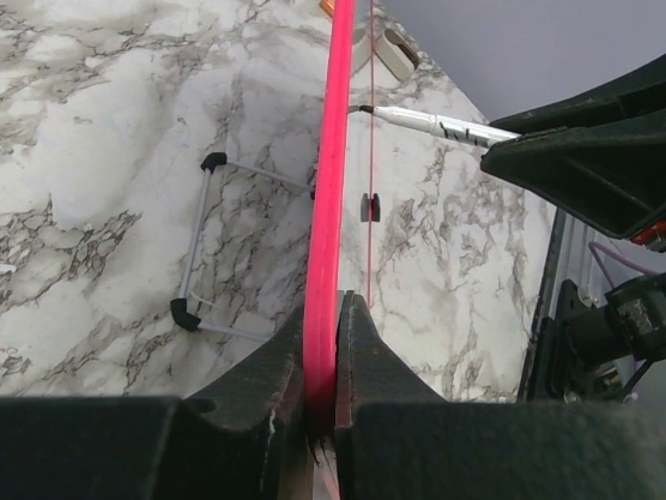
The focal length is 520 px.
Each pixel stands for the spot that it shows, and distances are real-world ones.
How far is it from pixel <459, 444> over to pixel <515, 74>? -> approximately 0.838 m
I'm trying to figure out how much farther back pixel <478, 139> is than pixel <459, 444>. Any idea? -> approximately 0.207 m
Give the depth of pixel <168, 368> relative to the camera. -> approximately 0.336 m
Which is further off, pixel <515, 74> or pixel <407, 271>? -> pixel <515, 74>
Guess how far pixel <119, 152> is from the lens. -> approximately 0.386 m
